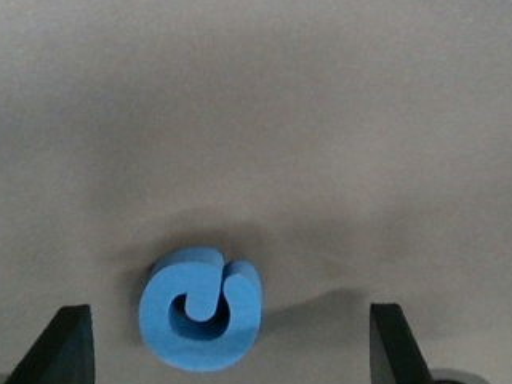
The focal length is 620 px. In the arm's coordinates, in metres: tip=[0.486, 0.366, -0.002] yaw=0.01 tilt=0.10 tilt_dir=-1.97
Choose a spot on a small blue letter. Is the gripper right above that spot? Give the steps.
Small blue letter: pixel (199, 311)
Going straight down, the gripper lands at: (230, 327)
Offset right in the image ~ -0.008 m
Offset up in the image ~ 0.007 m
Image right, in the arm's axes = (cos(yaw), sin(yaw)) = (cos(0.01), sin(0.01)) = (1.000, 0.010)
Image up, in the arm's axes = (-sin(yaw), cos(yaw)) = (-0.010, 1.000)
Move = offset right * image right + offset up * image up = -0.008 * (1.000, 0.010) + 0.007 * (-0.010, 1.000) = (-0.008, 0.007) m
Goal = tip + move = (0.486, 0.366) + (-0.008, 0.007) = (0.478, 0.373) m
Distance to move = sqrt((-0.008)**2 + 0.007**2) = 0.011 m
Lined up (within 0.02 m)? 0.011 < 0.02, so yes
